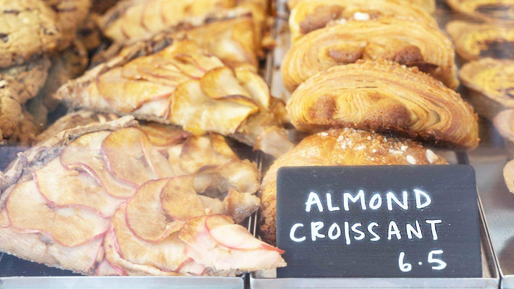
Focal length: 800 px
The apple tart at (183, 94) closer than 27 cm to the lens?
no
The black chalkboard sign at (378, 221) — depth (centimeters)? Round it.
It's 41 cm away.
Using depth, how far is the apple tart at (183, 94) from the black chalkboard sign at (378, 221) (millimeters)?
Around 174 mm, point to point.
